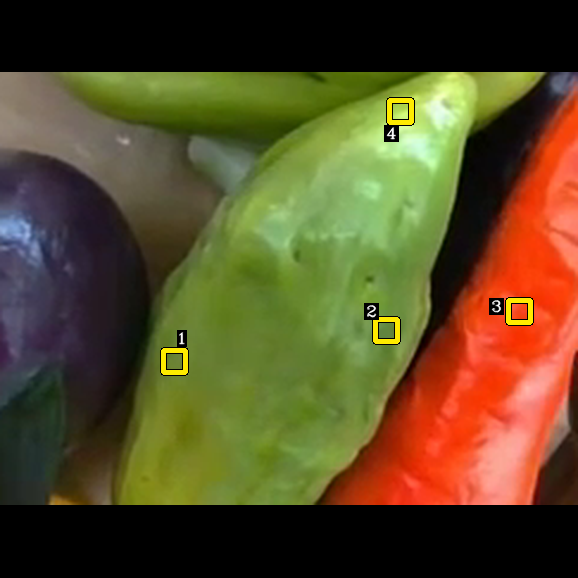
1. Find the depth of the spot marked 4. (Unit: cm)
About 12.7cm
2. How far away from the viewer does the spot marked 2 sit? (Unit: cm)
About 13.2cm
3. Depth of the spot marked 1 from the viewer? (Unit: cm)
About 14.2cm
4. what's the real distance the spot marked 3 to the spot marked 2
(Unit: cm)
About 3.4cm
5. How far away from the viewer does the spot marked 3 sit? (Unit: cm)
About 15.1cm
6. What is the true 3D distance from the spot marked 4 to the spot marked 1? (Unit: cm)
About 5.9cm
